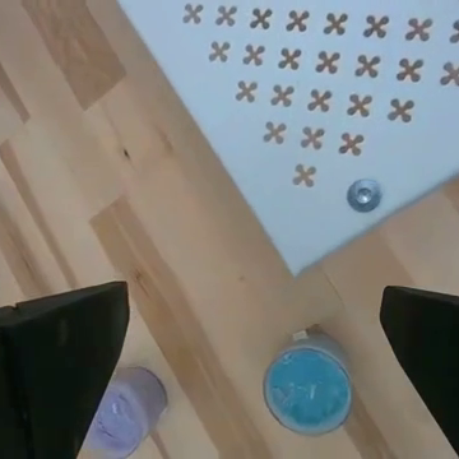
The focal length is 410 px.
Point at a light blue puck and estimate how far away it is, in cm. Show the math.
Pixel: (306, 390)
Edge pixels: (276, 356), (349, 415)
Span in pixels = √((349 − 276)² + (415 − 356)²) = 94 px
True span ≈ 5.2 cm
Depth = focal length × true span ÷ span in pixels = 410 × 5.2 ÷ 94 = 22.7 cm
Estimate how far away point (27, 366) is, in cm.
6.8
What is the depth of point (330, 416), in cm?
23.7
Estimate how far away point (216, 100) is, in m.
0.130
